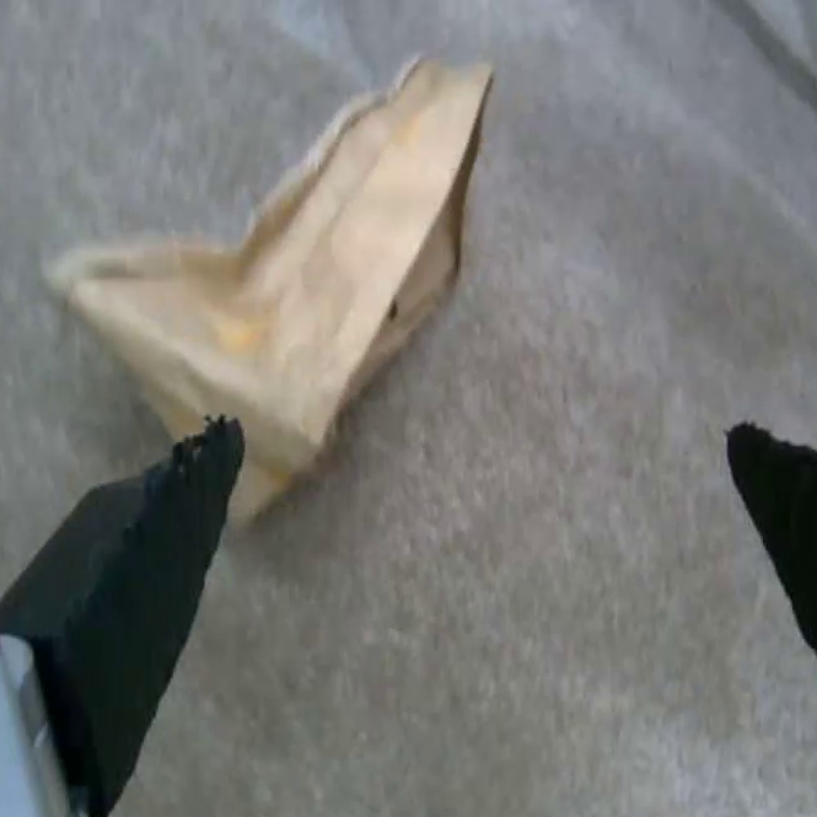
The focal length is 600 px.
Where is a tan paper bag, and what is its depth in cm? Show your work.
Position in the image: (268, 329)
Edges: (146, 395), (477, 137)
Size in pixels = sqrt((477 - 146)^2 + (395 - 137)^2) = 420 px
Actual size: about 12.9 cm
Depth = focal length * actual size / size in pixels = 600 * 12.9 / 420 = 18.4 cm
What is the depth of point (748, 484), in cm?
11.5
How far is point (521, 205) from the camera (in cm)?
31.8
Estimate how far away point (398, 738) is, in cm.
20.7
